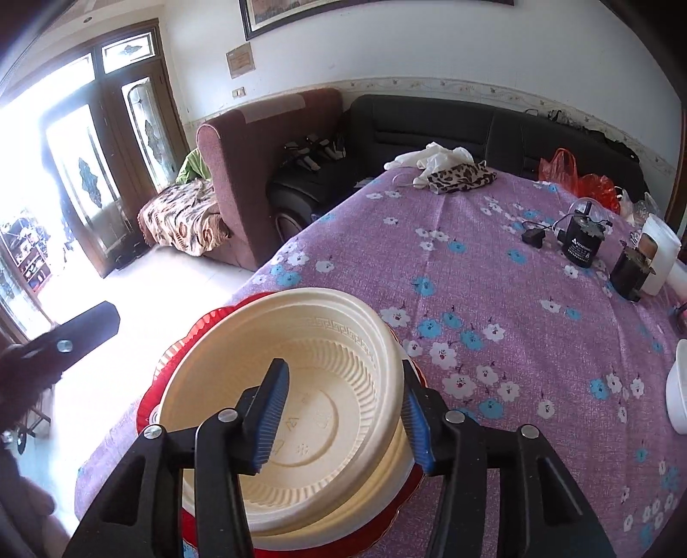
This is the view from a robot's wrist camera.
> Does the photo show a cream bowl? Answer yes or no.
yes
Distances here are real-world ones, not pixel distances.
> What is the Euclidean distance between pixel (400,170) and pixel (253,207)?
0.935 m
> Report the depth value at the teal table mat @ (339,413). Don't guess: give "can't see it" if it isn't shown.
can't see it
